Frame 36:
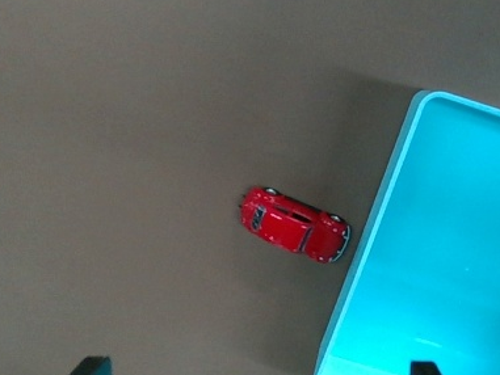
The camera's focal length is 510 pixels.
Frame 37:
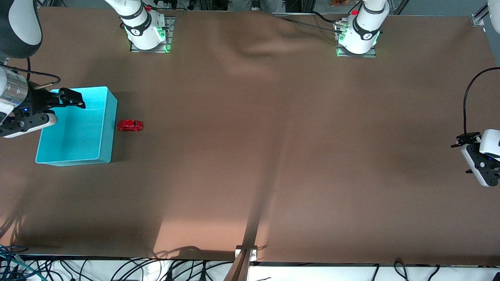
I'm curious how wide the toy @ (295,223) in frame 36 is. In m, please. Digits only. 0.048
